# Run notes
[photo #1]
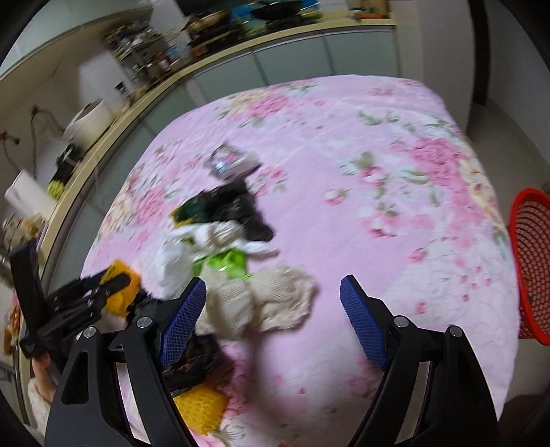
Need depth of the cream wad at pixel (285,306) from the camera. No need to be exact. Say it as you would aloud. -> fourteen centimetres
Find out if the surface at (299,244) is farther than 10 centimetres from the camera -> yes
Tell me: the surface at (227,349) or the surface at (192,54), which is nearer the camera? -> the surface at (227,349)
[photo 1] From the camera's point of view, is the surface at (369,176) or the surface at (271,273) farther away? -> the surface at (369,176)
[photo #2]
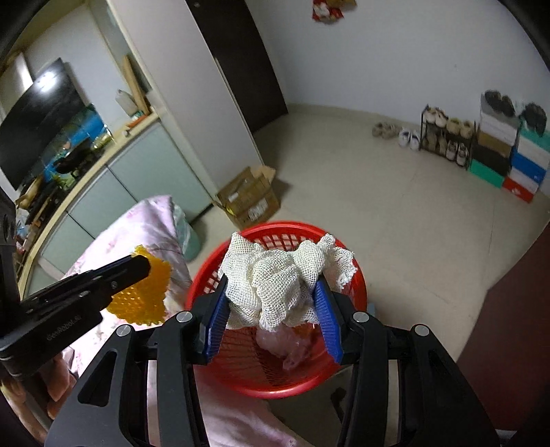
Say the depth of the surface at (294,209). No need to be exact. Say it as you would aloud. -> one hundred twenty-one centimetres
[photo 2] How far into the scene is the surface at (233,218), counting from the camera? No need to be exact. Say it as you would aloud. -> one hundred nine centimetres
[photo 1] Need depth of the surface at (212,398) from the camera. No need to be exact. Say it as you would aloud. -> twelve centimetres
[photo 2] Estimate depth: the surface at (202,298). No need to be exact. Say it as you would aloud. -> nine centimetres
